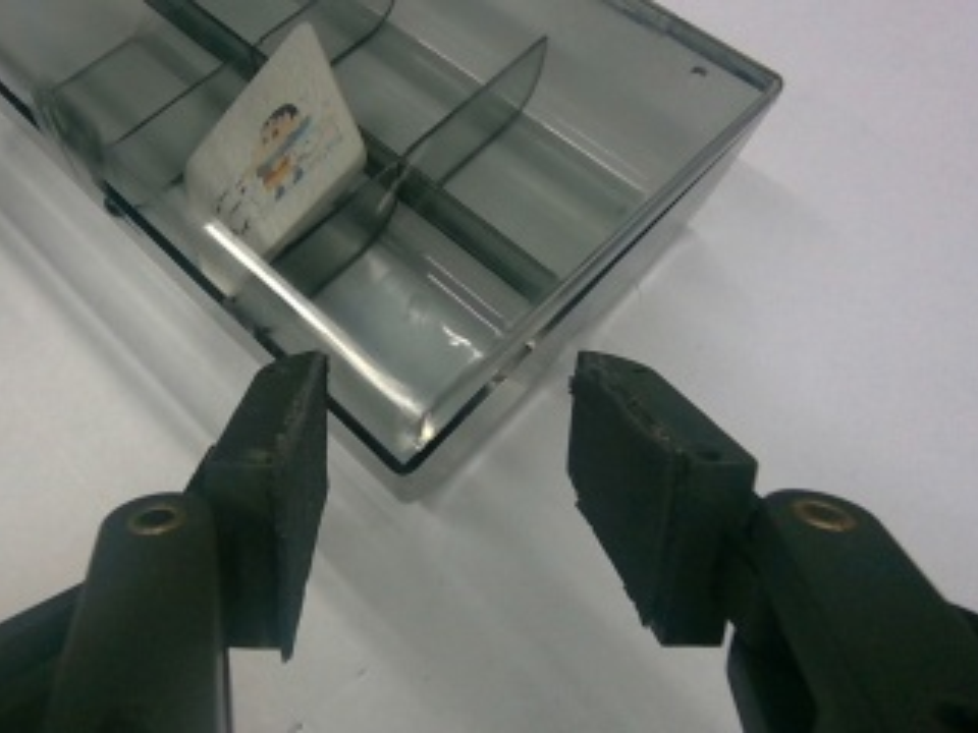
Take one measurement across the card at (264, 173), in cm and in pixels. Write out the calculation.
Actual span ≈ 4.5 cm
Endpoints: (224, 223), (337, 86)
Span in pixels = √((337 - 224)² + (223 - 86)²) = 178 px
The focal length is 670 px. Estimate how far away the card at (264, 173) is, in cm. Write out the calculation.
Depth = focal length · actual span / span in pixels = 670 · 4.5 / 178 = 16.9 cm
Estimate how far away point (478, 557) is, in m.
0.157
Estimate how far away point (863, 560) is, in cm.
6.2
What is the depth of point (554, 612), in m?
0.151
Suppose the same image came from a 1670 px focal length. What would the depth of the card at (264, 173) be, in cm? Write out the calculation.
Depth = focal length · actual span / span in pixels = 1670 · 4.5 / 178 = 42.2 cm
